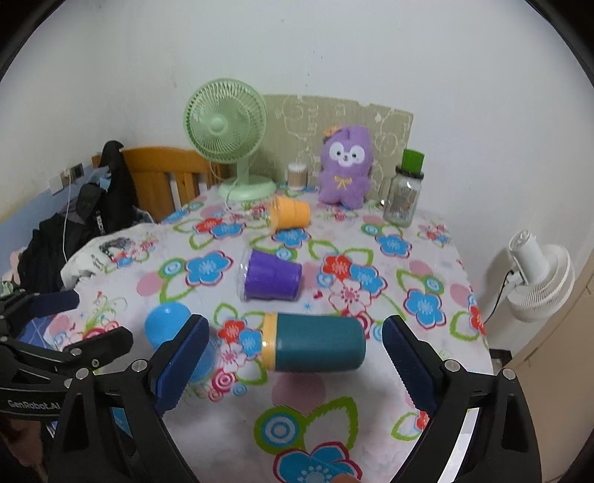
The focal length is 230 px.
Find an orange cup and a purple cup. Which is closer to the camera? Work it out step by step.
Orange cup: at (287, 213), depth ≈ 44.1 cm
Purple cup: at (269, 277), depth ≈ 29.1 cm
Compare the depths: 29.1 < 44.1
Closer to the camera: purple cup
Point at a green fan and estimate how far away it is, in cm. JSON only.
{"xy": [225, 113], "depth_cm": 42.2}
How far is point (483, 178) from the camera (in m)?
0.49
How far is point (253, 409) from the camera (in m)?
0.20
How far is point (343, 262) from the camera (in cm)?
40.2
